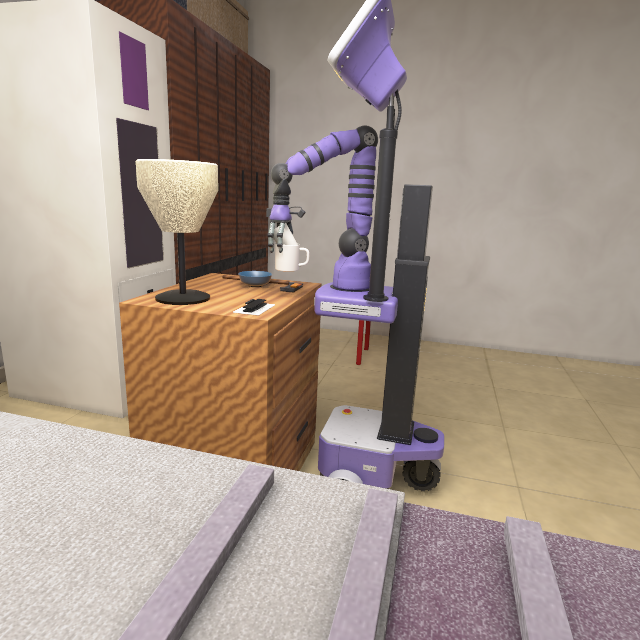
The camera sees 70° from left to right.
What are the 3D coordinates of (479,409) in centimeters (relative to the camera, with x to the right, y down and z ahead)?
(93.8, 52.6, 266.4)

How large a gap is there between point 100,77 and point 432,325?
289.1 cm

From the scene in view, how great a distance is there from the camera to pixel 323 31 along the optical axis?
11.447 ft

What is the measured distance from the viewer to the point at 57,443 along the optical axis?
91.3cm

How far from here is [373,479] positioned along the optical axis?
5.815ft

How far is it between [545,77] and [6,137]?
335.0 cm

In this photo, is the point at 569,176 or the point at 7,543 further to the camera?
the point at 569,176

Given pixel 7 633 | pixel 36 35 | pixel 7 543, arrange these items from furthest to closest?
pixel 36 35
pixel 7 543
pixel 7 633

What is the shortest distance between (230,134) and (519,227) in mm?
2251

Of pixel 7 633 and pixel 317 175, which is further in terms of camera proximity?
pixel 317 175

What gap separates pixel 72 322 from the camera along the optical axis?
2.308 m

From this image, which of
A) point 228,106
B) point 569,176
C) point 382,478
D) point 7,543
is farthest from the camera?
point 569,176

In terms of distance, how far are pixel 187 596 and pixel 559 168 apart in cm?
365.1

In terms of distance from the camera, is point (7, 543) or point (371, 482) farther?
point (371, 482)

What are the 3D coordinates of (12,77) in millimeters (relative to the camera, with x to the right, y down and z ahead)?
(-1388, -1094, 2044)

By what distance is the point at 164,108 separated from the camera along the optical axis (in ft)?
7.969

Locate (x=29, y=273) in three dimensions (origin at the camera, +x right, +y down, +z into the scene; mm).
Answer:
(-1475, -236, 2301)

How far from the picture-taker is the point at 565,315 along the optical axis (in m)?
3.548

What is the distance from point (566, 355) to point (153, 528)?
3675mm

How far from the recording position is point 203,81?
8.962ft

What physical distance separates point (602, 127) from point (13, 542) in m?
3.877

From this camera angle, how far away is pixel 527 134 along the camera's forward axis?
330.6cm

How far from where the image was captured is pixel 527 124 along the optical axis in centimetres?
329.1
